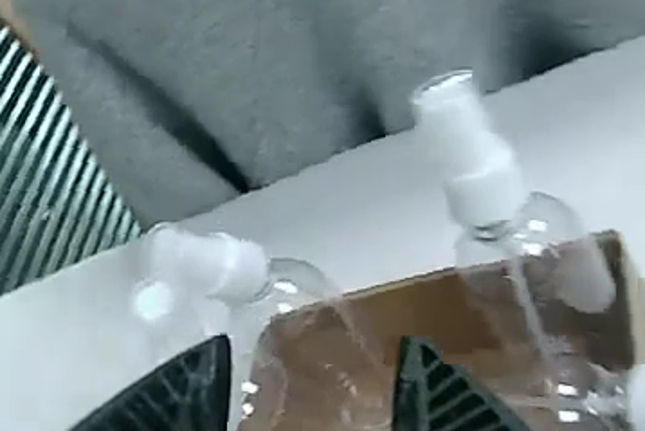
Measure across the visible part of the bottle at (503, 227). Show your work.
True size ≈ 3.7 cm
Edge pixels: (456, 259), (550, 196)
Apparent size = √((550 − 456)² + (259 − 196)²) = 113 px
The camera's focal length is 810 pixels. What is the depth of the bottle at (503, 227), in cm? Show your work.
Depth = focal length × true size ÷ apparent size = 810 × 3.7 ÷ 113 = 26.5 cm
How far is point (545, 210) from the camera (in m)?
0.26
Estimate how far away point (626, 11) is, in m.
0.45
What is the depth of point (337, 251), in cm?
45.9
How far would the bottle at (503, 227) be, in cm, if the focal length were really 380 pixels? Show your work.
Depth = focal length × true size ÷ apparent size = 380 × 3.7 ÷ 113 = 12.4 cm
